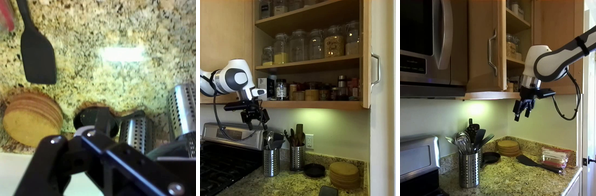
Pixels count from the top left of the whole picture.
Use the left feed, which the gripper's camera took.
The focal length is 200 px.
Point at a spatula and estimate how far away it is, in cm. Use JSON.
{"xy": [38, 56], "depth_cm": 55.4}
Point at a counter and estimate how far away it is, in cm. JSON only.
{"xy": [158, 98], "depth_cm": 62.5}
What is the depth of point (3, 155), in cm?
70.0
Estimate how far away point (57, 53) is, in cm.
55.8
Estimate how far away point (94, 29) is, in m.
0.505
